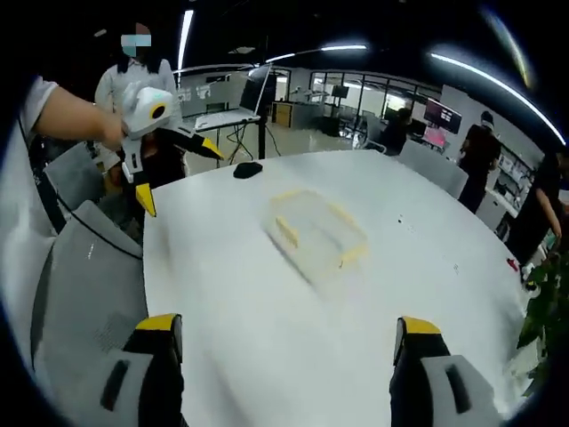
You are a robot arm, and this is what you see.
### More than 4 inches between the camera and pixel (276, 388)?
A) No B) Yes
B

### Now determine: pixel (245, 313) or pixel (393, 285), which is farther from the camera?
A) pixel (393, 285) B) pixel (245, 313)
A

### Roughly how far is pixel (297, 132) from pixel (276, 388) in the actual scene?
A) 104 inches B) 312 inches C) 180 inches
C

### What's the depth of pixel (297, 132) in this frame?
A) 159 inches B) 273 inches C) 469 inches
A

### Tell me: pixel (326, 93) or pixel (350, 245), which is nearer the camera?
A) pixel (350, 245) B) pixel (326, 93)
A

